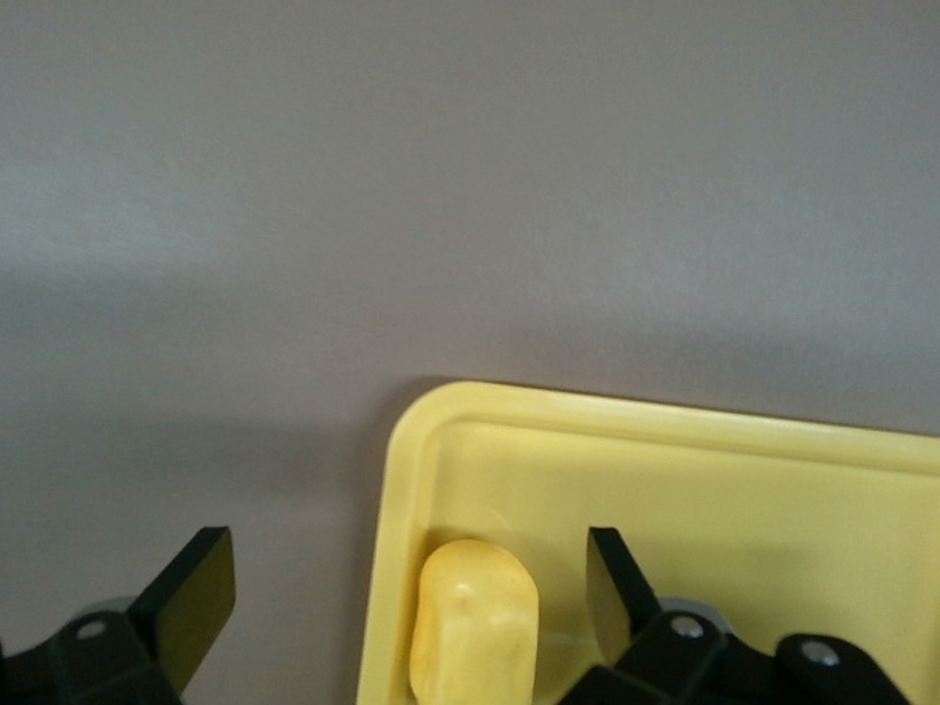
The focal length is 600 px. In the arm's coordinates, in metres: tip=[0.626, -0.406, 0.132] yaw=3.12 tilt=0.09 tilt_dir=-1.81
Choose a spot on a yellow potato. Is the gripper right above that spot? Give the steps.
Yellow potato: at (473, 649)
Spot straight below the gripper: (423, 471)
Gap right in the picture ≈ 0.022 m
Gap up in the picture ≈ -0.074 m
Picture right, in the arm's axes = (cos(yaw), sin(yaw)) = (cos(3.12), sin(3.12)) = (-1.000, 0.022)
Picture up, in the arm's axes = (-sin(yaw), cos(yaw)) = (-0.022, -1.000)
Move = gap right × picture right + gap up × picture up = 0.022 × (-1.000, 0.022) + (-0.074) × (-0.022, -1.000) = (-0.020, 0.074) m
Target = tip + move = (0.626, -0.406) + (-0.020, 0.074) = (0.606, -0.332) m
Distance to move = √((-0.020)² + 0.074²) = 0.077 m
Lined up (within 0.02 m)? 0.077 ≥ 0.02, so no
